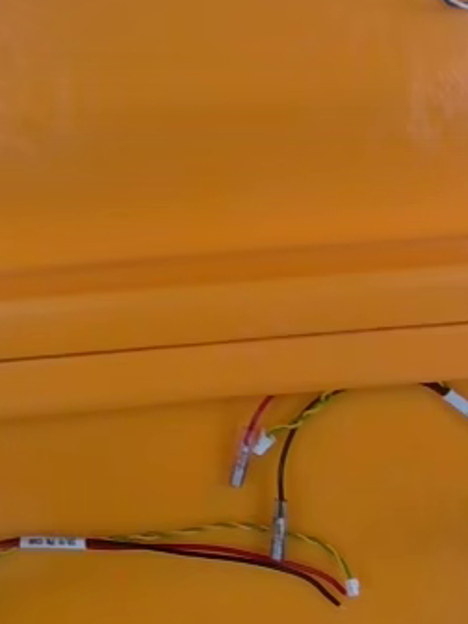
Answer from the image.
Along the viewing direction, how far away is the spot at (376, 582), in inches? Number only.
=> 10.5
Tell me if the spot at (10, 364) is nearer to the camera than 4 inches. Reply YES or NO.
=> NO.
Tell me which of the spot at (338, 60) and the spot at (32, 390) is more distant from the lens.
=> spot at (338, 60)
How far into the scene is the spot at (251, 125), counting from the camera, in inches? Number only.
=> 9.8
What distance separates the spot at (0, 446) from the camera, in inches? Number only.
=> 10.1
